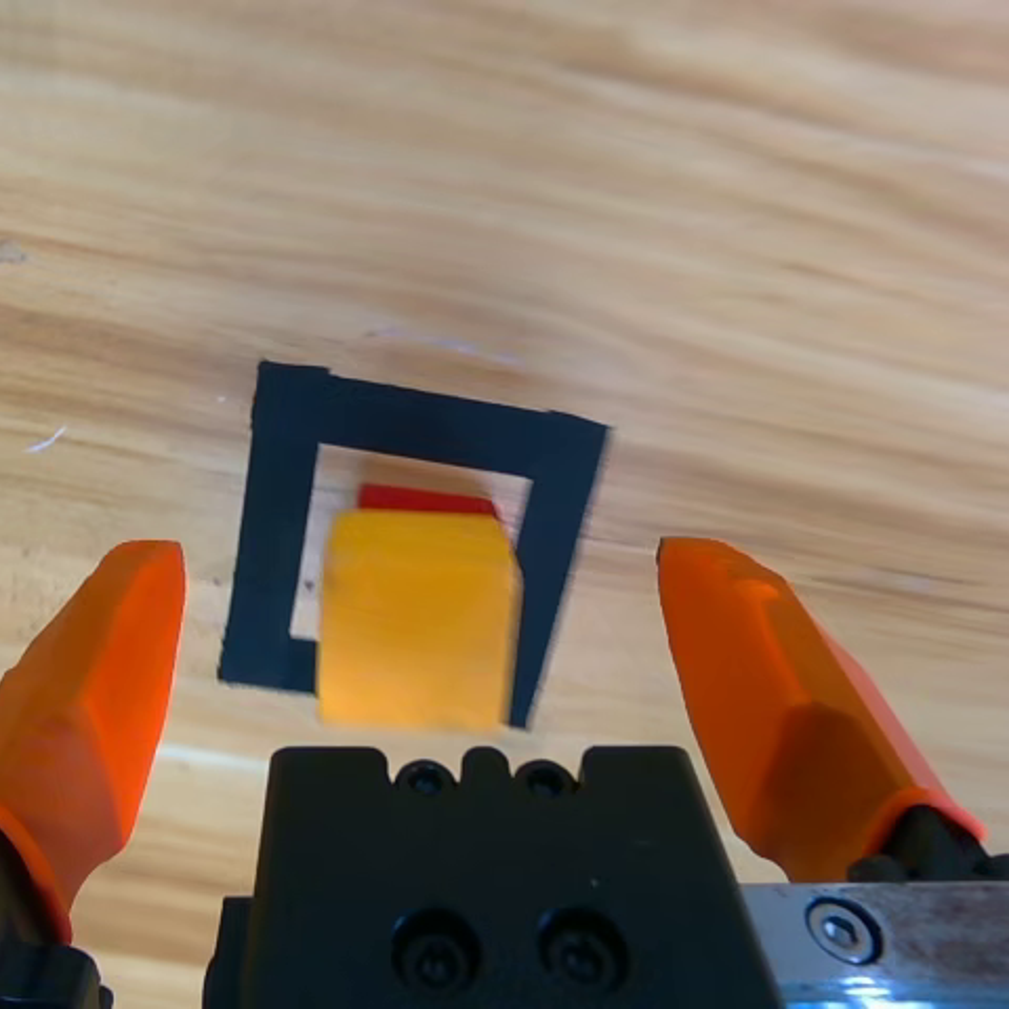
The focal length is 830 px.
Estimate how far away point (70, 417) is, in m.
0.24
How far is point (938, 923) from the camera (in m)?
0.07
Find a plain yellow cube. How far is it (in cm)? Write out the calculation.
Location: (421, 587)
Endpoints: (322, 615), (515, 626)
Size in pixels = sqrt((515 - 322)^2 + (626 - 615)^2) = 193 px
Actual size: about 4.0 cm
Depth = focal length * actual size / size in pixels = 830 * 4.0 / 193 = 17.2 cm
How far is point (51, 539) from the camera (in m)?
0.25
